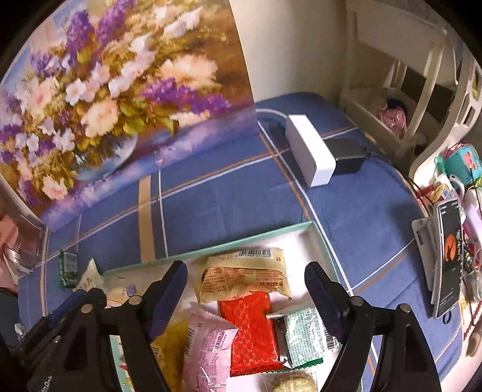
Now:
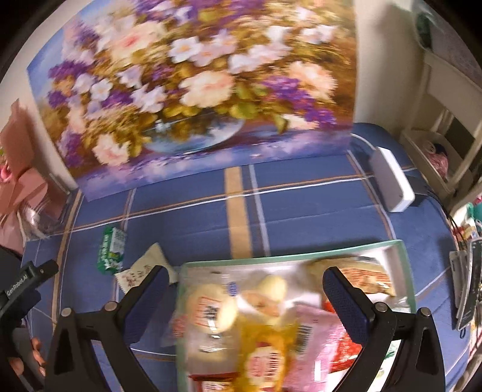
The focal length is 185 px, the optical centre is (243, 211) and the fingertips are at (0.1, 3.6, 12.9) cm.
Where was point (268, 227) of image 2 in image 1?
[168, 228]
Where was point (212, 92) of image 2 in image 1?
[104, 120]
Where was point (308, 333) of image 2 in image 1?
[191, 337]
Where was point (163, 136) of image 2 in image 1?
[84, 167]
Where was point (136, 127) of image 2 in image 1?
[63, 165]
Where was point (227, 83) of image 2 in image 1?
[112, 108]
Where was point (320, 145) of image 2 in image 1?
[221, 133]
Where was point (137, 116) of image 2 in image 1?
[61, 156]
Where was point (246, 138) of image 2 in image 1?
[146, 149]
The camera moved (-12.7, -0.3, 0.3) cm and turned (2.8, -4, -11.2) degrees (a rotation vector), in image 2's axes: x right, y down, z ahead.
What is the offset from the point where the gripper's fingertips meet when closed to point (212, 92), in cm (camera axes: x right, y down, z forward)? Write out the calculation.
In image 1: (104, 120)
Lens distortion: too large to triangulate
Depth by eye ≈ 22.0 cm
Right of the camera ≈ -4.4 cm
Down from the camera ≈ -16.8 cm
Offset = (right, down, depth) − fingertips = (-4.4, -16.8, 22.0) − (0.1, 3.6, 12.9) = (-4.5, -20.4, 9.1) cm
Would closing now pinch that exact spot? no
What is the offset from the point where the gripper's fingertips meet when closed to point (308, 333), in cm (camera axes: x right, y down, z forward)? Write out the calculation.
In image 1: (191, 337)
Lens distortion: too large to triangulate
Depth by eye ≈ 14.2 cm
Right of the camera ≈ 6.2 cm
Down from the camera ≈ 11.8 cm
Offset = (right, down, depth) − fingertips = (6.2, 11.8, 14.2) − (0.1, 3.6, 12.9) = (6.1, 8.2, 1.3) cm
Would closing now pinch that exact spot? no
